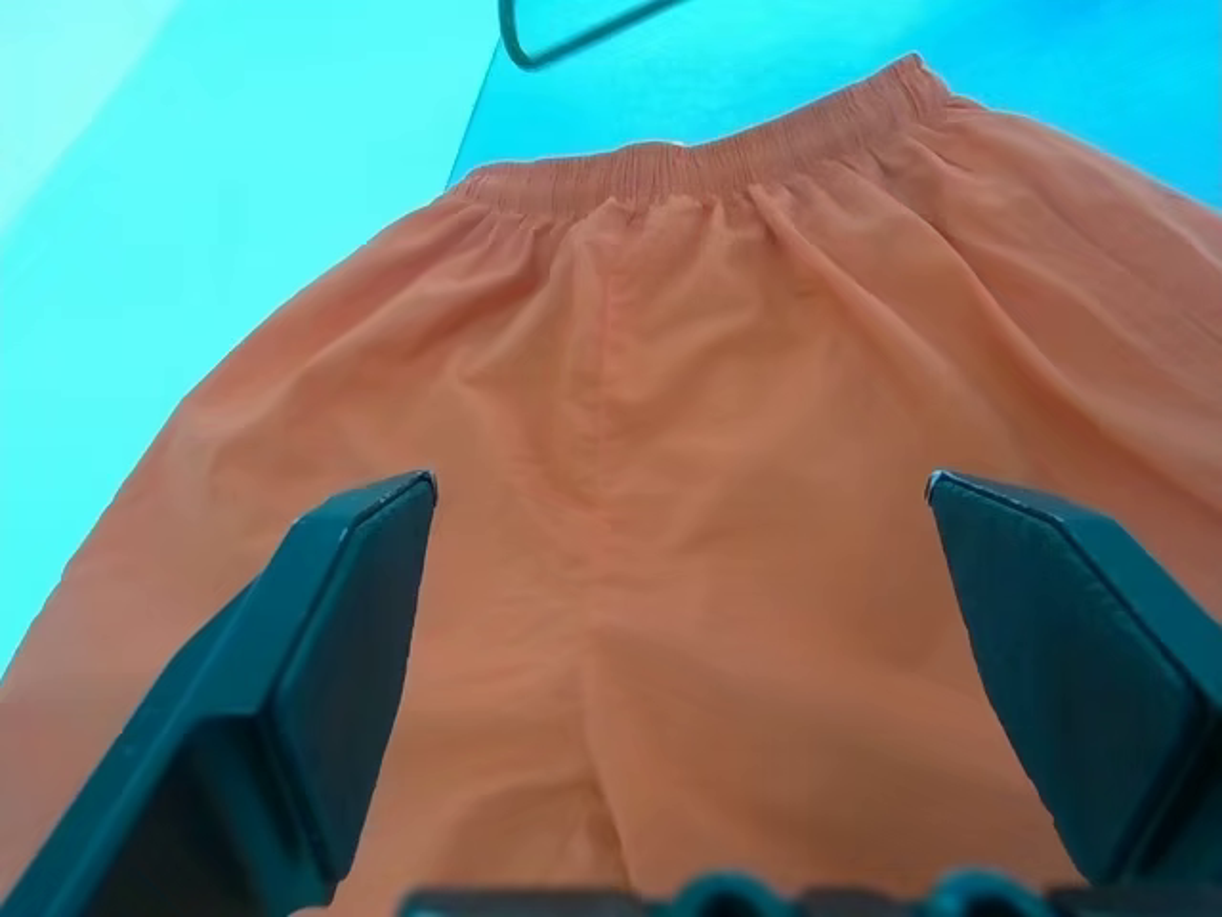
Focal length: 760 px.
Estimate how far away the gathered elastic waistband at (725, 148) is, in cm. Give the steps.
Physical size ≈ 19.6 cm
Edges: (500, 208), (947, 90)
Size in the image = √((947 − 500)² + (208 − 90)²) = 462 px
Depth = focal length × physical size ÷ size in the image = 760 × 19.6 ÷ 462 = 32.2 cm
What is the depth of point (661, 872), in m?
0.19
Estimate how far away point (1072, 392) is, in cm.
22.1
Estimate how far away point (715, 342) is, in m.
0.28
